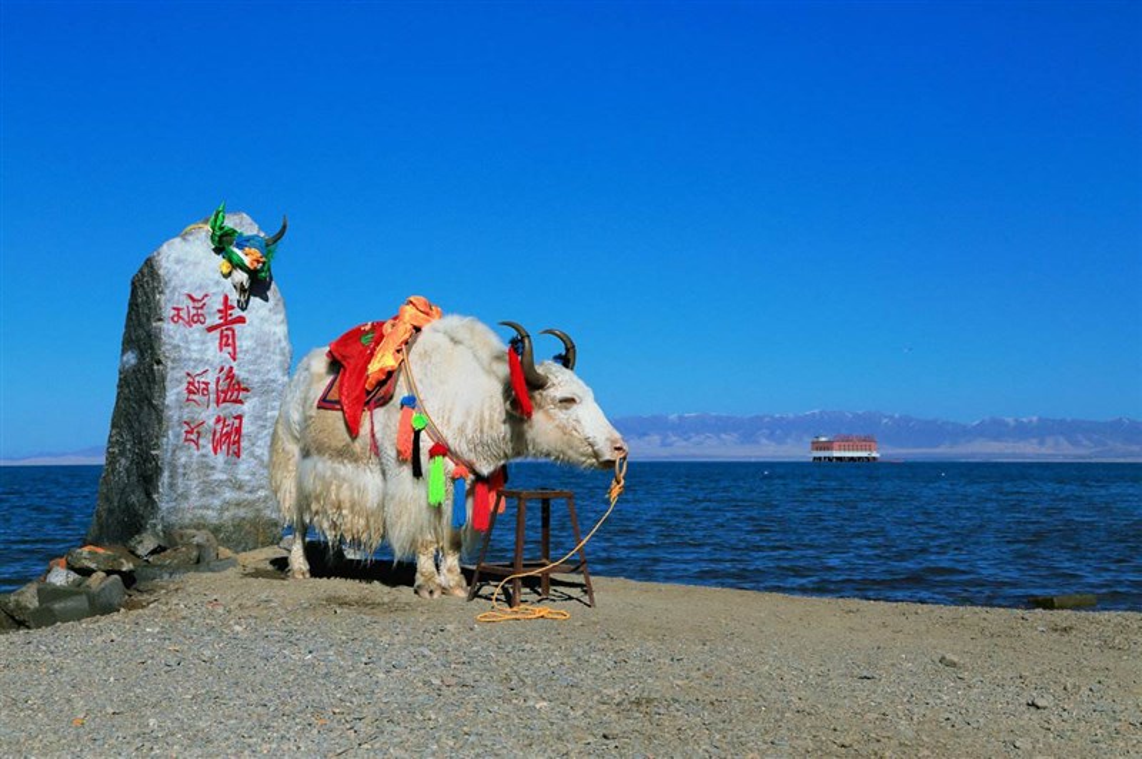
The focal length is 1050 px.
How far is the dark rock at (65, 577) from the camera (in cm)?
976.6
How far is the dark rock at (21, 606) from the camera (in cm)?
842.2
